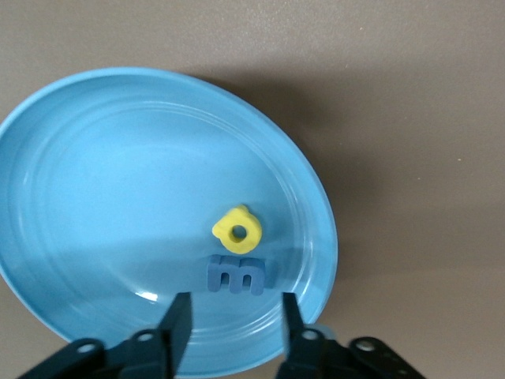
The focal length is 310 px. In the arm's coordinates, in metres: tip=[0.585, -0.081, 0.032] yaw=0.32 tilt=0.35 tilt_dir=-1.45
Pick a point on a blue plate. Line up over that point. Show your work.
Blue plate: at (94, 197)
Spot straight below the gripper: (241, 275)
Gap right in the image ≈ -0.085 m
Gap up in the image ≈ 0.050 m
Image right, in the arm's axes = (cos(yaw), sin(yaw)) = (cos(0.32), sin(0.32)) = (0.949, 0.315)
Image up, in the arm's axes = (-sin(yaw), cos(yaw)) = (-0.315, 0.949)
Move = gap right · image right + gap up · image up = -0.085 · (0.949, 0.315) + 0.050 · (-0.315, 0.949) = (-0.096, 0.021) m
Goal = tip + move = (0.585, -0.081) + (-0.096, 0.021) = (0.489, -0.060) m
Distance to move = √((-0.096)² + 0.021²) = 0.098 m
Already lined up (within 0.02 m)? 0.098 ≥ 0.02, so no
